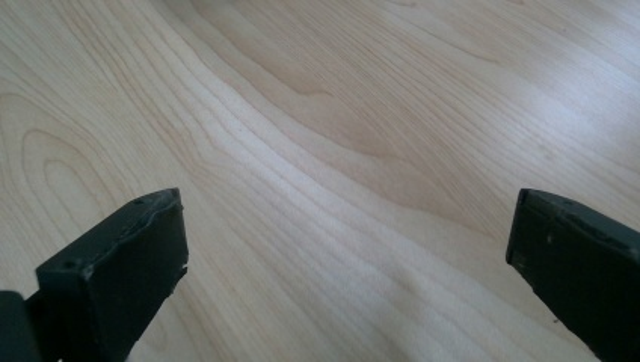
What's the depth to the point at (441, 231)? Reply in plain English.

The camera is 150 millimetres from the point at (441, 231).

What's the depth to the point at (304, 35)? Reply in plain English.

The camera is 197 millimetres from the point at (304, 35).

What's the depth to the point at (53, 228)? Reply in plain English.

The camera is 139 millimetres from the point at (53, 228).

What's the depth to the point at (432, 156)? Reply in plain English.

The camera is 167 millimetres from the point at (432, 156).

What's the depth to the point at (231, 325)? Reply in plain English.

The camera is 128 millimetres from the point at (231, 325).

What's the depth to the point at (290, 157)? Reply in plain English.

The camera is 161 millimetres from the point at (290, 157).

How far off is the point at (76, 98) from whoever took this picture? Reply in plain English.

Maybe 167 millimetres.

